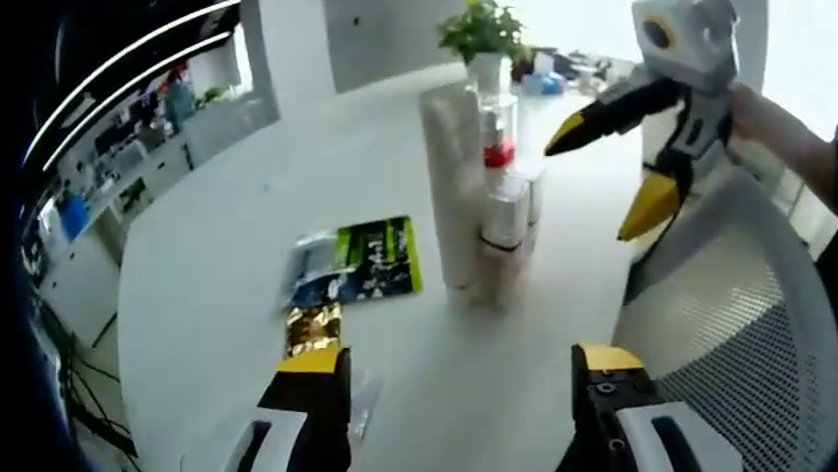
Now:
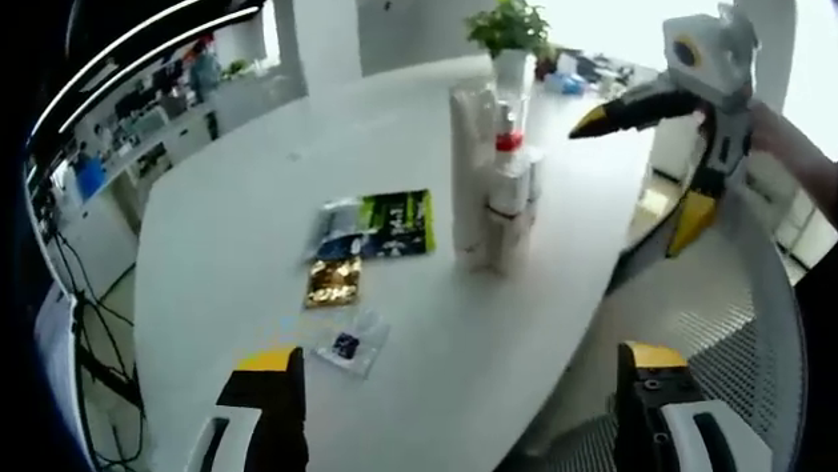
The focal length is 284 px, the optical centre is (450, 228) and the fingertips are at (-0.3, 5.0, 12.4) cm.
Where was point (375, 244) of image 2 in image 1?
[354, 284]
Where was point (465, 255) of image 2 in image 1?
[458, 293]
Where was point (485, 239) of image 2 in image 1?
[480, 274]
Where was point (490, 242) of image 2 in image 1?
[486, 277]
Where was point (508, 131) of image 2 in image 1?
[496, 142]
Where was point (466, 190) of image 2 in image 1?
[453, 217]
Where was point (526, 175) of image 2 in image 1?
[524, 197]
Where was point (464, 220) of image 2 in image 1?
[453, 253]
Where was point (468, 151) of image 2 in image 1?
[450, 171]
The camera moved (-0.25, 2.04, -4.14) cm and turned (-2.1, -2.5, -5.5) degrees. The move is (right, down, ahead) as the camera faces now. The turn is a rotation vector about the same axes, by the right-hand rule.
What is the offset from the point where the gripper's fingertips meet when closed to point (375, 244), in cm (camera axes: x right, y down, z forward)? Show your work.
Same point in image 1: (354, 284)
Lens distortion: too large to triangulate
Estimated depth ≈ 32.3 cm
Right of the camera ≈ -8.8 cm
Down from the camera ≈ 1.9 cm
From the fingertips = (right, down, depth) − fingertips = (-8.8, 1.9, 32.3) − (-0.3, 5.0, 12.4) = (-8.5, -3.1, 19.9) cm
Would closing now pinch that exact spot? no
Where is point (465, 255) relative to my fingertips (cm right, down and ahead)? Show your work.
Same point in image 1: (458, 293)
Lens distortion: small
With the camera's turn undone = (458, 293) rotated by (2.1, 2.5, 5.5) degrees = (465, 283)
Shift in y = 283 − 255 = 28 px
Pixels from centre = 283 − 228 = 55 px
Depth = (focal length × move down − pixels from centre × move ahead) / shift = (284 × 2.04 − 55 × (-4.14)) / 28 = (579.36 − (-227.7)) / 28 = 807.06 / 28 = 28.8 cm
Right of the camera = (x − centre x) × depth / focal length = (465 − 450) × 28.8 / 284 = 1.5 cm
Down from the camera = (y − centre y) × depth / focal length = (255 − 228) × 28.8 / 284 = 2.7 cm
From the fingertips = (right, down, depth) − fingertips = (1.5, 2.7, 28.8) − (-0.3, 5.0, 12.4) = (1.8, -2.3, 16.4) cm
Would closing now pinch that exact spot? no
